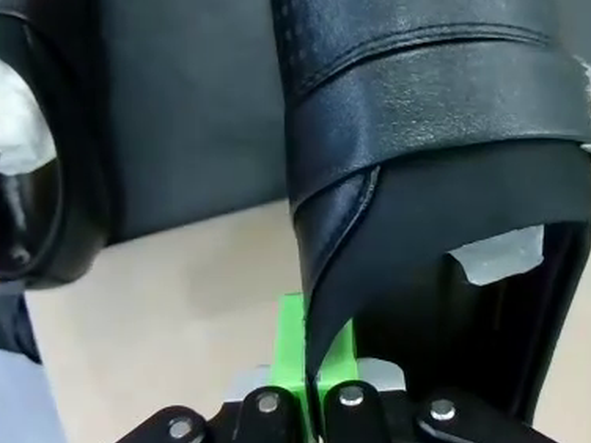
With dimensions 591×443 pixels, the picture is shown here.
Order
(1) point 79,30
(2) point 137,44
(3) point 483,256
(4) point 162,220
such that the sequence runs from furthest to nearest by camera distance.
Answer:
(4) point 162,220
(2) point 137,44
(1) point 79,30
(3) point 483,256

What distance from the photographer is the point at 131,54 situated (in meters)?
0.296

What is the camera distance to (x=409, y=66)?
102mm

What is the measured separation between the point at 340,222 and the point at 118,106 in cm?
23.1

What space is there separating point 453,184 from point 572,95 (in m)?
0.036

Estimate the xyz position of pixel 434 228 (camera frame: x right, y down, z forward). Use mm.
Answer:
(26, 2, 104)

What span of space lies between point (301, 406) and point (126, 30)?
24.6 cm

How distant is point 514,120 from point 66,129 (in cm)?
18.7

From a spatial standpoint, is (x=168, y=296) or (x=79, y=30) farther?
(x=168, y=296)

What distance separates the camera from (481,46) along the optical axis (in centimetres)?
10.2

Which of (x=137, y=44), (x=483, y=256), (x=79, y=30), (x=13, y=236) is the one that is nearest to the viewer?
(x=483, y=256)

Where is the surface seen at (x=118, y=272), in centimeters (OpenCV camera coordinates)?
(-12.3, 3.7, 38.4)

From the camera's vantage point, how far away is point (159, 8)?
0.288 metres

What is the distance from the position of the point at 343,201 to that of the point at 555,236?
5.5 centimetres

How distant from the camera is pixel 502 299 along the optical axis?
148 millimetres

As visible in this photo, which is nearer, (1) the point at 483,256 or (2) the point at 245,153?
(1) the point at 483,256

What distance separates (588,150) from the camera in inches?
4.40

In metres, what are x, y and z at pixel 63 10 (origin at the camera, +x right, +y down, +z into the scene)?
(-0.104, -0.092, 0.228)

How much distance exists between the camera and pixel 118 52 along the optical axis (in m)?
0.296

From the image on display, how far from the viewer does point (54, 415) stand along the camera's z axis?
1.357m

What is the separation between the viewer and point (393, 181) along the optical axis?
104mm

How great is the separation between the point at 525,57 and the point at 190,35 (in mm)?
225

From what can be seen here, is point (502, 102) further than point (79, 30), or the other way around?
point (79, 30)
